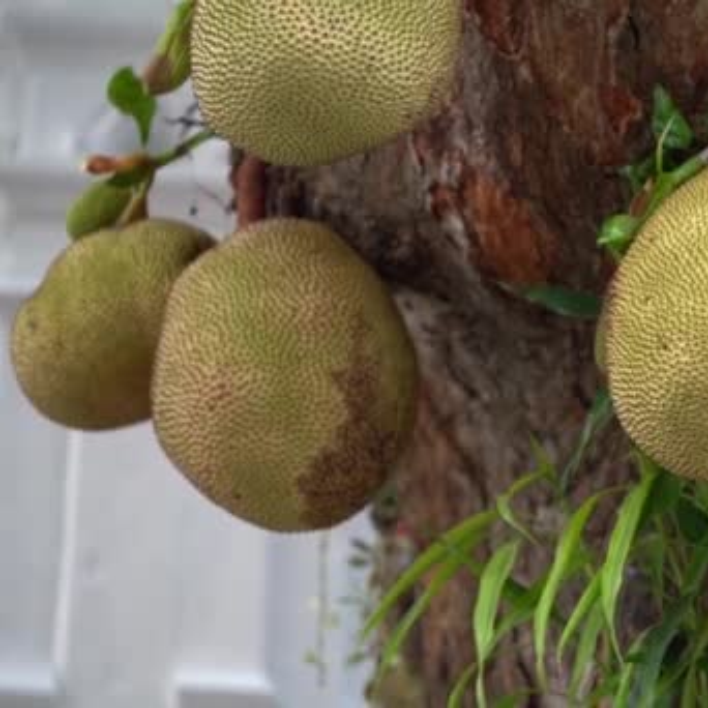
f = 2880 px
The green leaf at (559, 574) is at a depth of 2.79 metres.
